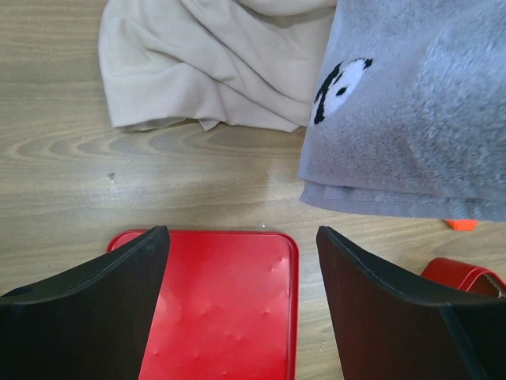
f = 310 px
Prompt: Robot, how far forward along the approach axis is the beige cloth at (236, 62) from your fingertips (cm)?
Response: 20.2

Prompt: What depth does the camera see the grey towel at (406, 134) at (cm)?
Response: 10.8

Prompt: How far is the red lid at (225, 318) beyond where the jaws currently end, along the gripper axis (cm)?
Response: 2.2

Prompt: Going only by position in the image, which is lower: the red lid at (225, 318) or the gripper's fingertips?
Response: the red lid at (225, 318)

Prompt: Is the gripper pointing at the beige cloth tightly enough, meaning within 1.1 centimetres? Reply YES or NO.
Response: NO

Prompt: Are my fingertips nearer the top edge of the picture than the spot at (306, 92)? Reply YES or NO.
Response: NO

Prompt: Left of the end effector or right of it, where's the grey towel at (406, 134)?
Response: right

